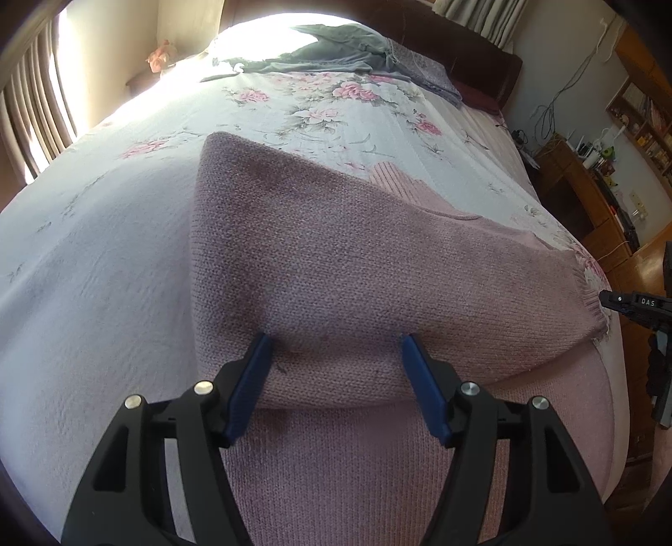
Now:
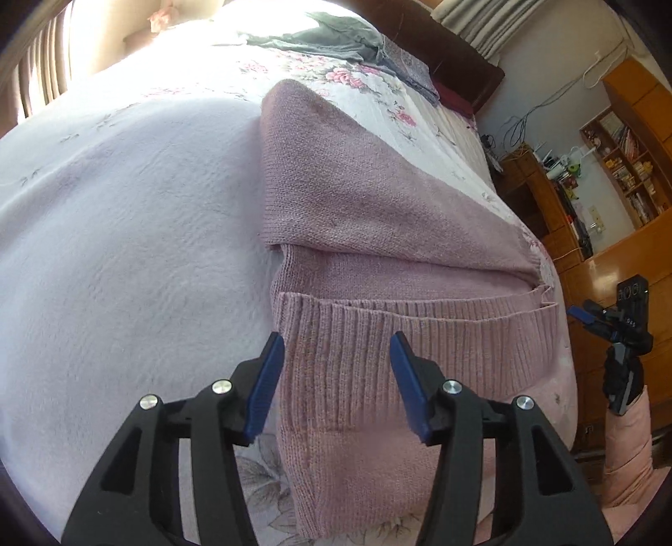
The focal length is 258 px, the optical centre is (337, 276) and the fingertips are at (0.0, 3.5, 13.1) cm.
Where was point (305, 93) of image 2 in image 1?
[238, 151]
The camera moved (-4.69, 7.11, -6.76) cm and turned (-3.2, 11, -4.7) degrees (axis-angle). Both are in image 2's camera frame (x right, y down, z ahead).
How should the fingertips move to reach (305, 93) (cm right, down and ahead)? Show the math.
In image 1: (238, 151)
Lens distortion: noticeable, but triangulation still works here
Without the rotation = (238, 151) rotated by (3.2, -11, 4.7) degrees = (185, 108)
Parallax in x = 185 - 305 = -120 px
Pixels from centre = 185 - 337 = -152 px
Depth = (focal length * move right - pixels from centre * move ahead) / parallax = (258 * (-4.69) - (-152) * (-6.76)) / (-120) = (-1210.02 - 1027.52) / (-120) = -2237.54 / (-120) = 18.6 cm
Right of the camera ~ -2.9 cm
Down from the camera ~ -16.2 cm
From the fingertips = (right, down, depth) - fingertips = (-2.9, -16.2, 18.6) - (0.0, 3.5, 13.1) = (-2.9, -19.7, 5.5) cm
If I closed now, would that point be between the fingertips? no
